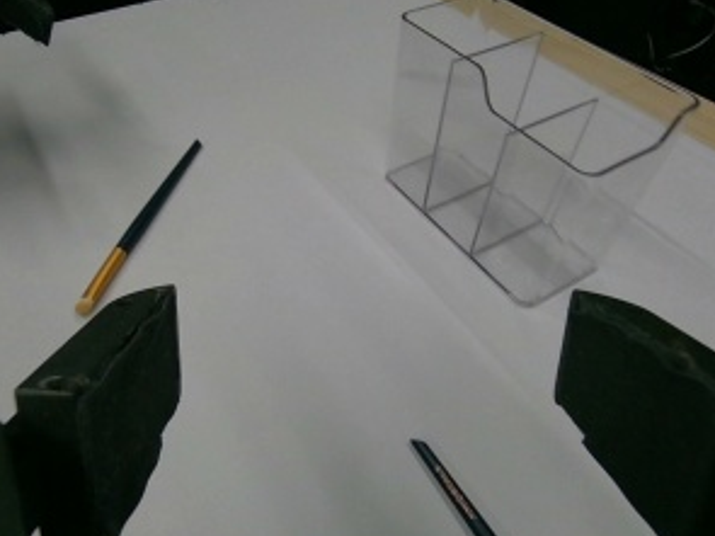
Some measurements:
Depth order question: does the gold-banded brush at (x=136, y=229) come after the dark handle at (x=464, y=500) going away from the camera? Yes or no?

yes

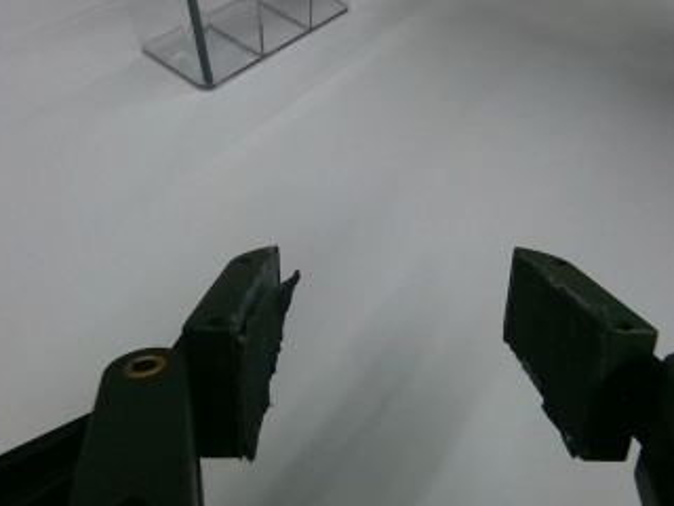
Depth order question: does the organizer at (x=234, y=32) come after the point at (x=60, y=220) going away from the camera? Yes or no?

yes

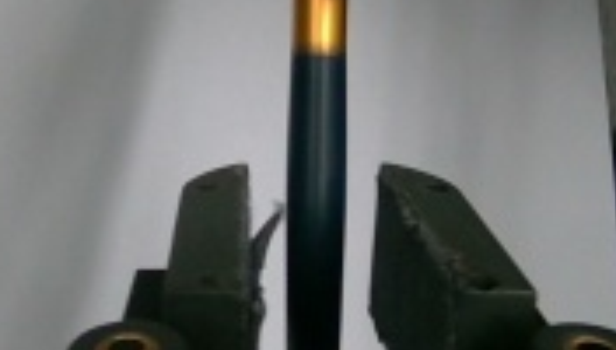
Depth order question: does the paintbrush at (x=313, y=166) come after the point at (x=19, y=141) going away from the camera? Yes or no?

no

